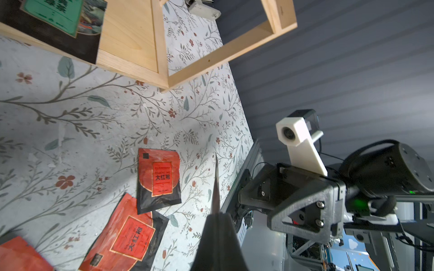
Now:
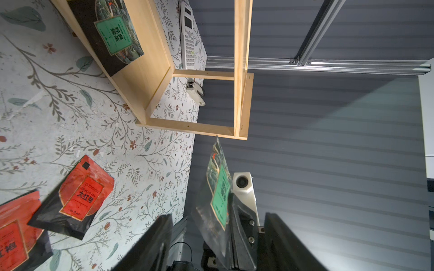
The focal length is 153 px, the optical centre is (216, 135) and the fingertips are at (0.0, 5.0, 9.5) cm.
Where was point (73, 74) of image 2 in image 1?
[67, 87]
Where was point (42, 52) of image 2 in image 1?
[23, 87]
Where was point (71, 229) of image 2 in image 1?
[169, 201]
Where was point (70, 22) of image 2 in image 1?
[8, 34]
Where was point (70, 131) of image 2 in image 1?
[111, 139]
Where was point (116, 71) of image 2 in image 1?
[96, 52]
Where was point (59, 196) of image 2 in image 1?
[143, 187]
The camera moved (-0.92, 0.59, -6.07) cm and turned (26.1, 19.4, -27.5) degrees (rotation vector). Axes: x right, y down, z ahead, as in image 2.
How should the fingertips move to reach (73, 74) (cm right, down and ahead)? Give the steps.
Same point in image 1: (67, 87)
Lens distortion: small
Without the rotation = (67, 87) rotated by (-26.1, -19.4, 27.5) degrees = (4, 57)
Shift in x = 4 - 73 = -69 px
Pixels from centre = 4 - 216 = -212 px
Depth = (focal length · move right - pixels from centre · move ahead) / shift = (153 · (-0.92) - (-212) · (-6.07)) / (-69) = (-140.76 - 1286.84) / (-69) = -1427.6 / (-69) = 20.7 cm
Right of the camera ≈ -19.5 cm
Down from the camera ≈ -7.8 cm
From the fingertips = (right, down, depth) - fingertips = (-19.5, -7.8, 20.7) - (0.0, 5.0, 9.5) = (-19.5, -12.8, 11.2) cm
If I closed now, would that point be between the fingertips? no
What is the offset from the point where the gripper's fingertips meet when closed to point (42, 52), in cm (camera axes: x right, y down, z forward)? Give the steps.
Same point in image 1: (23, 87)
Lens distortion: small
Without the rotation = (23, 87) rotated by (-26.1, -19.4, 27.5) degrees = (-62, 21)
Shift in x = -62 - 42 = -104 px
Pixels from centre = -62 - 216 = -278 px
Depth = (focal length · move right - pixels from centre · move ahead) / shift = (153 · (-0.92) - (-278) · (-6.07)) / (-104) = (-140.76 - 1687.46) / (-104) = -1828.22 / (-104) = 17.6 cm
Right of the camera ≈ -20.1 cm
Down from the camera ≈ -9.0 cm
From the fingertips = (right, down, depth) - fingertips = (-20.1, -9.0, 17.6) - (0.0, 5.0, 9.5) = (-20.1, -14.0, 8.1) cm
If I closed now, would that point be between the fingertips? no
